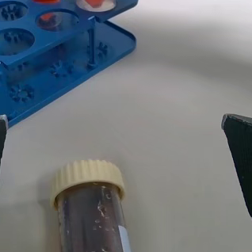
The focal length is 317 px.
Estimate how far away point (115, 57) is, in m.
0.236
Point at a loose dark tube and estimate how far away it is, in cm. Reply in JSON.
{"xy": [91, 227], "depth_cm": 12.6}
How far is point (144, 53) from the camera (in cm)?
24.6
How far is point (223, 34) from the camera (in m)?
0.261
